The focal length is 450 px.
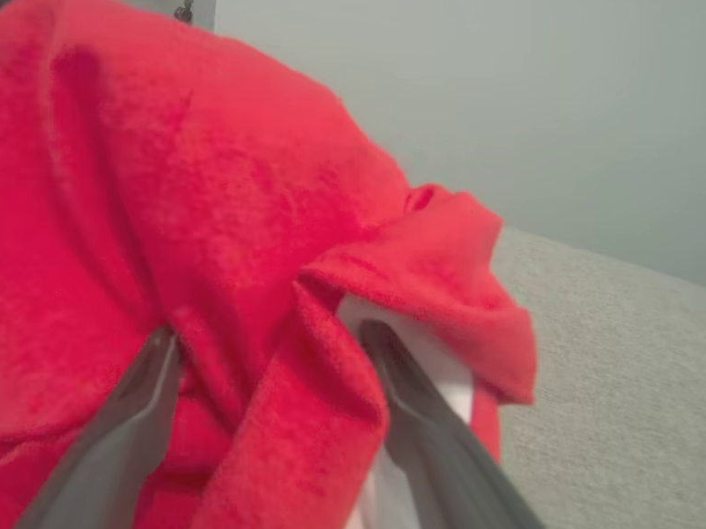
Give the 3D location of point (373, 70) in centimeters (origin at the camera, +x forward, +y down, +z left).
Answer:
(49.9, -21.1, -2.1)

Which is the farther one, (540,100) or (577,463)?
(540,100)

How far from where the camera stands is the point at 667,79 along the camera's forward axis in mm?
479

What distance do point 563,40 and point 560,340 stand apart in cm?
35.6

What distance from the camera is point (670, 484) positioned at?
182 millimetres

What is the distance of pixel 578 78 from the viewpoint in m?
0.486

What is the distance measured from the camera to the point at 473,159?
55.4 cm

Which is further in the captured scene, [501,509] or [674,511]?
[674,511]

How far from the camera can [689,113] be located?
0.497m

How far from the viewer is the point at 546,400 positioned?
0.198m

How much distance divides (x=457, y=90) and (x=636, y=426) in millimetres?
396

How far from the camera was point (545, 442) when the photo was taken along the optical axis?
7.10 inches

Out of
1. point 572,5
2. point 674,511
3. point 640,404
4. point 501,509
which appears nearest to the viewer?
point 501,509

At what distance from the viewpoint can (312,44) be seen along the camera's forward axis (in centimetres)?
48.3

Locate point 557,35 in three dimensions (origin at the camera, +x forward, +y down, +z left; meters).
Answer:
(0.461, -0.219, -0.194)

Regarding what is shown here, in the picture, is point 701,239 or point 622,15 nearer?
point 622,15

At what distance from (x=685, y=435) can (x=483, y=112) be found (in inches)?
15.48

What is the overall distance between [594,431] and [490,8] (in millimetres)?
403

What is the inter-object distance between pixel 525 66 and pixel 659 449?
401 millimetres

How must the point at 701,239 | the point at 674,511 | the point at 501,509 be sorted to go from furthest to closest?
1. the point at 701,239
2. the point at 674,511
3. the point at 501,509

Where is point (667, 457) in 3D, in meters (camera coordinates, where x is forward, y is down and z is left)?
(0.192, 0.076, -0.123)

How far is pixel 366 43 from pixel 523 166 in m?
0.227

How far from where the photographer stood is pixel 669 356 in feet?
0.816
